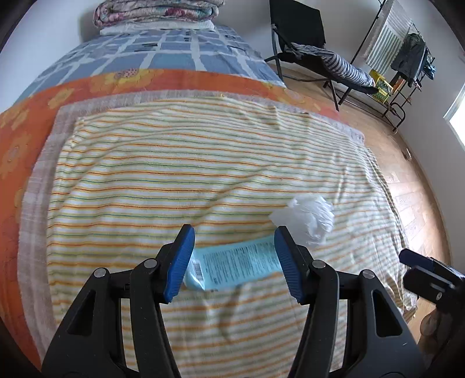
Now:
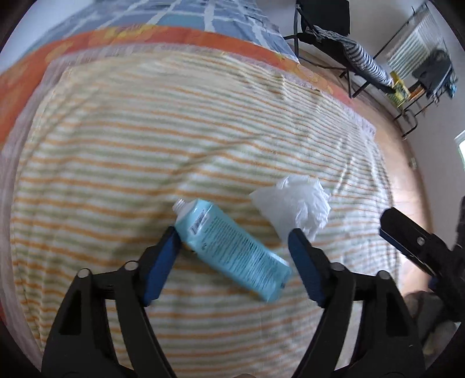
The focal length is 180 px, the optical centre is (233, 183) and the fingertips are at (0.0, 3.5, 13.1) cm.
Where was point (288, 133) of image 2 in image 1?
[289, 159]
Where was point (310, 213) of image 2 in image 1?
[318, 222]
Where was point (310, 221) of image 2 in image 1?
[319, 228]
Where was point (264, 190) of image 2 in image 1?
[279, 211]
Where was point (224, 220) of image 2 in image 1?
[251, 239]
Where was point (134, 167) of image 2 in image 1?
[171, 207]
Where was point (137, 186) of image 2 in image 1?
[175, 222]
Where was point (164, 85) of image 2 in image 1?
[178, 132]
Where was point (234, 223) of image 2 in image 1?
[259, 241]
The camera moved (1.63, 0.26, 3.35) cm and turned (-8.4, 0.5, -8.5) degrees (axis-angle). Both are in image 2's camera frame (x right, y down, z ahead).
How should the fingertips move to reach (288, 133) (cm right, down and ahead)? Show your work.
In image 1: (289, 159)
Lens distortion: small
With the camera's turn undone = (289, 159) rotated by (8.4, -0.5, 8.5) degrees = (294, 140)
Shift in y = 140 − 133 = 7 px, too small to triangulate
Depth by eye ≈ 19.1 cm
Right of the camera ≈ 6.3 cm
Down from the camera ≈ -5.7 cm
From the fingertips = (right, down, depth) − fingertips = (6.3, -5.7, 19.1) − (0.0, 3.5, 13.1) = (6.3, -9.2, 6.0) cm
Between the fingers? no
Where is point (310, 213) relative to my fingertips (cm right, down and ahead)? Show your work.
In image 1: (318, 222)
Lens distortion: too large to triangulate
Depth by eye ≈ 11.7 cm
Right of the camera ≈ 5.4 cm
Down from the camera ≈ 2.1 cm
From the fingertips = (right, down, depth) − fingertips = (5.4, 2.1, 11.7) − (0.0, 3.5, 13.1) = (5.4, -1.4, -1.4) cm
Between the fingers? no
